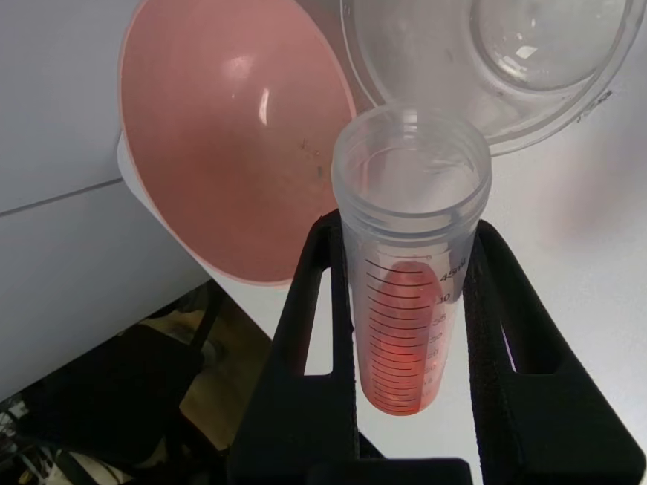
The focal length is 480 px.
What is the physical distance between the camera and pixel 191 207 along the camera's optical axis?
28.6 cm

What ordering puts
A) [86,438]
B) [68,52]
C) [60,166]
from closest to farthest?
[68,52] → [60,166] → [86,438]

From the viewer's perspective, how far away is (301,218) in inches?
11.38

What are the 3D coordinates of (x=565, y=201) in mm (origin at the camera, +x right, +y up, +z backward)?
(120, 20, -228)

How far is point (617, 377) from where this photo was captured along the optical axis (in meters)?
0.24

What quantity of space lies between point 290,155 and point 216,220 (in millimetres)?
59

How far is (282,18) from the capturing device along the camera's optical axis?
24.6 cm

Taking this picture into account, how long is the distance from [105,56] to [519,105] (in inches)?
10.62

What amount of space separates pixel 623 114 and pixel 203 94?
0.22 meters

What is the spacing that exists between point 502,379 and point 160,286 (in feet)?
2.36

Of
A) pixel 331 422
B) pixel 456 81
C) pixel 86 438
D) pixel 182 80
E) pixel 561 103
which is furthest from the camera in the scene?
pixel 86 438

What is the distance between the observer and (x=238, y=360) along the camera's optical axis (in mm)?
1681

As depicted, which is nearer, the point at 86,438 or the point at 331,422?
the point at 331,422

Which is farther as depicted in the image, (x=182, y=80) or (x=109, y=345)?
(x=109, y=345)

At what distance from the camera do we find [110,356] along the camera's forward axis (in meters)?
1.12

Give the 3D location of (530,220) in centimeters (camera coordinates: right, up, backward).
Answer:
(10.8, 1.1, -24.2)

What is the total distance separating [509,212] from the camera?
246 mm

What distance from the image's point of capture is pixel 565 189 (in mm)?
226

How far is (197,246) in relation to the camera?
0.901ft

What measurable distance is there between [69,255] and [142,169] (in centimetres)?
26.0

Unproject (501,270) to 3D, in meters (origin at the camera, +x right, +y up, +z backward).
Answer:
(0.038, -0.006, -0.100)

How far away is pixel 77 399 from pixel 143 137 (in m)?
0.94
